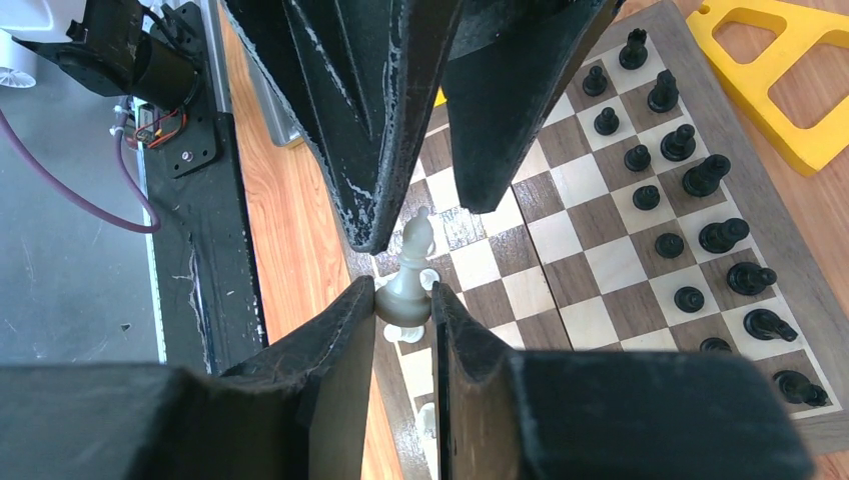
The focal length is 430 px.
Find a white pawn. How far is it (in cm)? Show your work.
Location: (401, 300)
Edge pixels: (402, 326), (406, 225)
Size in pixels = √((406 − 402)² + (326 − 225)²) = 101 px
Physical size ≈ 3.1 cm
Distance = focal length × physical size ÷ size in pixels = 430 × 3.1 ÷ 101 = 13.2 cm
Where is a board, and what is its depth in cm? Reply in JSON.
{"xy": [556, 272], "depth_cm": 29.0}
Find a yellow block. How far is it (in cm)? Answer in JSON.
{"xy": [803, 27], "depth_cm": 26.8}
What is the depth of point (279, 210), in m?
0.409
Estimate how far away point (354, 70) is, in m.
0.100
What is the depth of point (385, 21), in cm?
8.8
